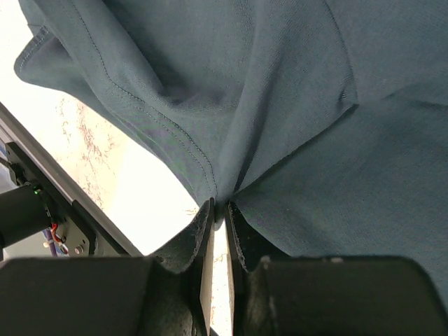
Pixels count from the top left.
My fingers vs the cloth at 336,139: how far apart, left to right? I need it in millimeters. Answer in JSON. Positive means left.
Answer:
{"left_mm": -51}
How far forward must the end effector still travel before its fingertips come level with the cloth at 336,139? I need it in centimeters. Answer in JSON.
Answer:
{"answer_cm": 0.5}
